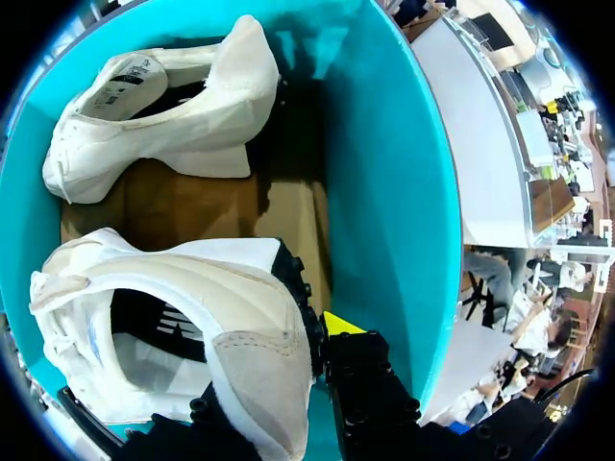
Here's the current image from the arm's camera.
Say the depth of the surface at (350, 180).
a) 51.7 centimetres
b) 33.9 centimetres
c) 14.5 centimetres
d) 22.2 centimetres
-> c)
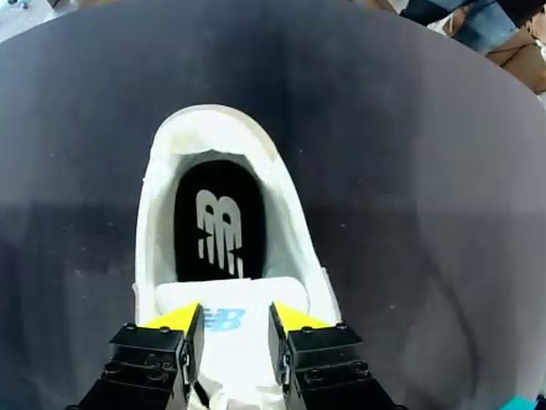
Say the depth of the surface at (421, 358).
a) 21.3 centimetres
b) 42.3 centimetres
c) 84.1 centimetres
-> a)
